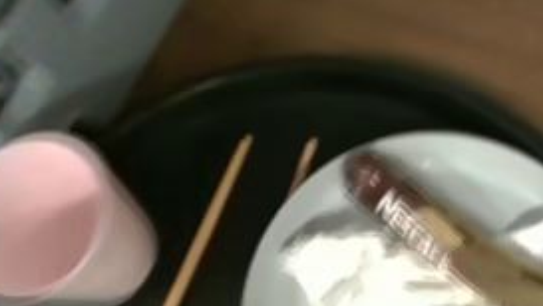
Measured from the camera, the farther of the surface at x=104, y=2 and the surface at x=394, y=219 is the surface at x=104, y=2.
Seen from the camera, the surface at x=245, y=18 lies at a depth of 0.420 m.
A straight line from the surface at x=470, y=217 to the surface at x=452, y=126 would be 0.053 m long.
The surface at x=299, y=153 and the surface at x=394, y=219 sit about 0.081 m from each other.
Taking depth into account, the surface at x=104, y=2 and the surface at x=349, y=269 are 0.201 m apart.
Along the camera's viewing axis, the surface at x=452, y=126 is 0.350 m out.
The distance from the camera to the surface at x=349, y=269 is 0.319 m.
